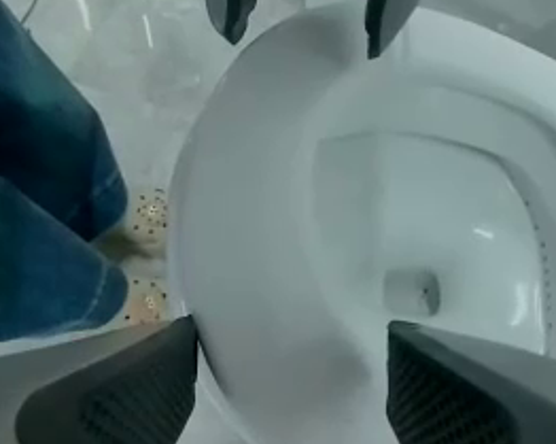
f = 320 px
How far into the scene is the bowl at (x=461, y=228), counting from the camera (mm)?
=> ~375 mm
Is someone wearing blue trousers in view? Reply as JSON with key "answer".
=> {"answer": "yes"}
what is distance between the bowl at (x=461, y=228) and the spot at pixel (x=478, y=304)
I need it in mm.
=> ~106 mm
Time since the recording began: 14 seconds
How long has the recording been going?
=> 14 seconds
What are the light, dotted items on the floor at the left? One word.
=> Shoes
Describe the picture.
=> A gripper's dark jaws are held over a large, glossy white toilet-like basin, with a person's legs and perforated shoes beside it.
